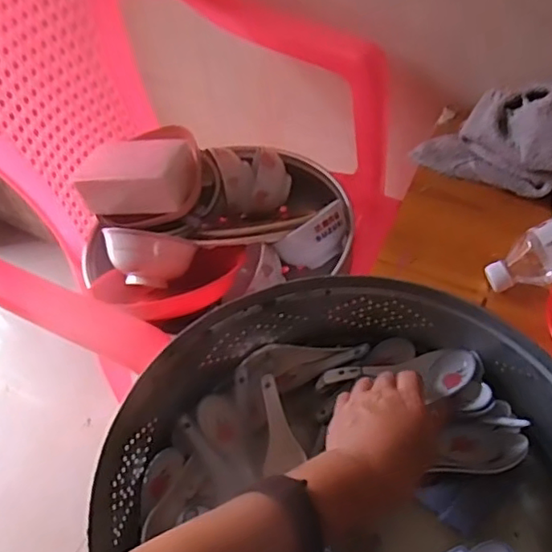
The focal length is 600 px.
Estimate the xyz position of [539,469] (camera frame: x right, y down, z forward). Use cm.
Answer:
(24.8, 18.2, 51.6)

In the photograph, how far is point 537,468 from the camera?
51.7 cm

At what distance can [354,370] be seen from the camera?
1.892 feet

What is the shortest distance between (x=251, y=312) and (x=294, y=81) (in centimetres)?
60.5

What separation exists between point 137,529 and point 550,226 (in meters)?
0.497

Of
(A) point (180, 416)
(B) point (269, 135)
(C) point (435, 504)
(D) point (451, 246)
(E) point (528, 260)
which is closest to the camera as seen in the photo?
(C) point (435, 504)

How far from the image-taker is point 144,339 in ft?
1.840

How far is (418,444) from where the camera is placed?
43.7 centimetres

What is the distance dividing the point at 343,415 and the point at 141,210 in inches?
17.57

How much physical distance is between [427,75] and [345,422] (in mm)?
584

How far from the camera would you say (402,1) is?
2.702 ft

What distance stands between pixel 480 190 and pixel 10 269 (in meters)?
0.530

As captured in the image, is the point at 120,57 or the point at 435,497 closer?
the point at 435,497

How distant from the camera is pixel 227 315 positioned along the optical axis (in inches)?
21.27

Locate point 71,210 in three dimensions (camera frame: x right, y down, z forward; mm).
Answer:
(-274, -84, 877)

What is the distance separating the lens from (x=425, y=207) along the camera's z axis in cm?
72.6

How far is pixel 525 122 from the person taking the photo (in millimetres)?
684

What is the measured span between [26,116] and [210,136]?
37.9cm

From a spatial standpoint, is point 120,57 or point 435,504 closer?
point 435,504

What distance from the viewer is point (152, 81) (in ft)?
3.605

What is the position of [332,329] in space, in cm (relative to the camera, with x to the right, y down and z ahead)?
(5.8, 5.6, 59.4)

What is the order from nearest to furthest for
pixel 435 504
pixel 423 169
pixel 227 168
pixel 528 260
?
pixel 435 504 → pixel 528 260 → pixel 423 169 → pixel 227 168

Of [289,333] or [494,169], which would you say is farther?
[494,169]
